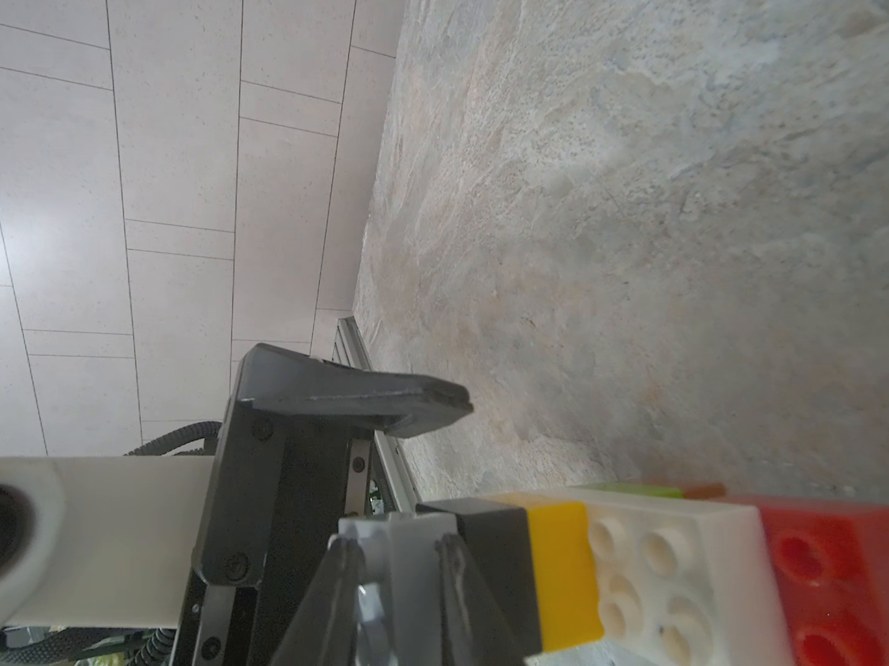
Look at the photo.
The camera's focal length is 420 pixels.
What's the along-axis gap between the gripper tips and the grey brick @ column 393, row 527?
Estimated 0.4 inches.
